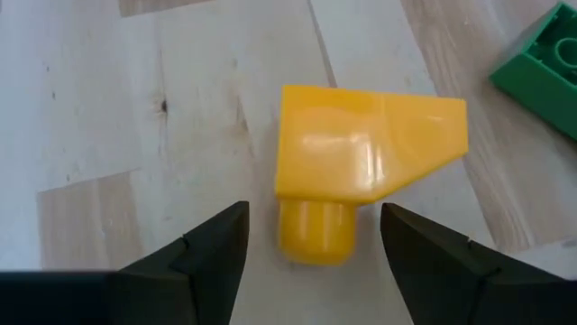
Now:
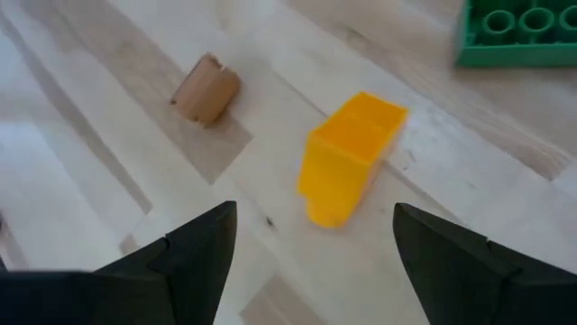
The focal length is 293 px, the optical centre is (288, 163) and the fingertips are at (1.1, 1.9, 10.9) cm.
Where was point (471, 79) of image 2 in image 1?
[492, 104]
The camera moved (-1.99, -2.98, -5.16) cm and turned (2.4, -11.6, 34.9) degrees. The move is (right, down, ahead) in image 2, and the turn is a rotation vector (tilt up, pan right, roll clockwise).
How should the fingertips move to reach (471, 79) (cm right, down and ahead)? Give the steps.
Same point in image 1: (492, 104)
Lens distortion: small
Without the rotation = (492, 104) rotated by (-2.4, 11.6, -34.9) degrees = (504, -32)
Disparity in y = -32 - 79 = -111 px
Pixels from centre = -32 - 163 = -195 px
Depth = (focal length · move down - pixels from centre · move ahead) / disparity = (293 · (-2.98) - (-195) · (-5.16)) / (-111) = (-873.14 - 1006.2) / (-111) = -1879.34 / (-111) = 16.9 cm
Right of the camera ≈ 10.7 cm
Down from the camera ≈ -4.9 cm
Offset = (right, down, depth) - fingertips = (10.7, -4.9, 16.9) - (1.1, 1.9, 10.9) = (9.6, -6.8, 6.0) cm
Would the fingertips close on that exact spot? no
